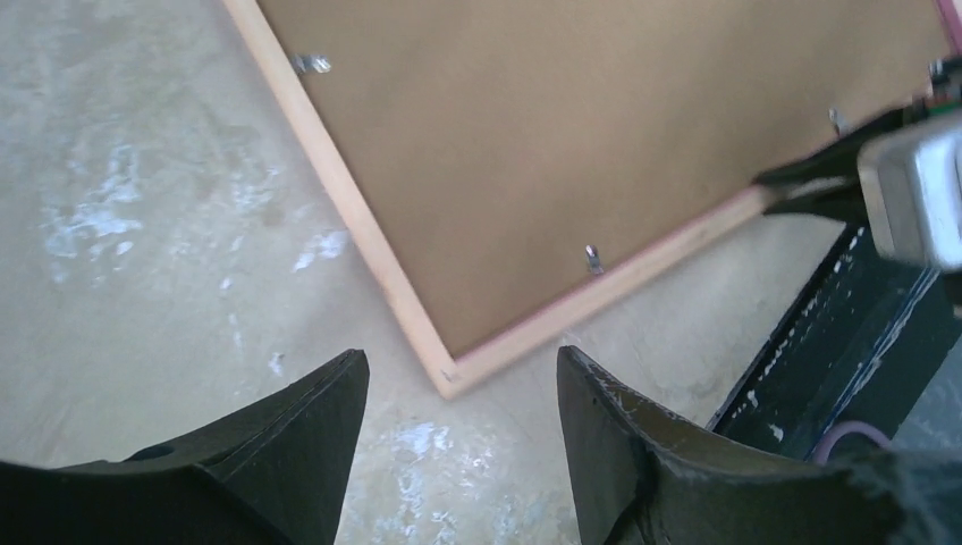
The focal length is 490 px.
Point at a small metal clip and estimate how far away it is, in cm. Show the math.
Position in the image: (309, 63)
Edge pixels: (292, 64), (329, 64)
Apparent span = 329 − 292 = 37 px
Real span ≈ 2.0 cm
Depth = focal length × real span ÷ apparent span = 490 × 2.0 ÷ 37 = 26.5 cm
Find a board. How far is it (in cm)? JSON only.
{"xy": [529, 130], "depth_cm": 28.8}
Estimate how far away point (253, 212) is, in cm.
26.4
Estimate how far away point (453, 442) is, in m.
0.287
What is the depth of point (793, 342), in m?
0.328
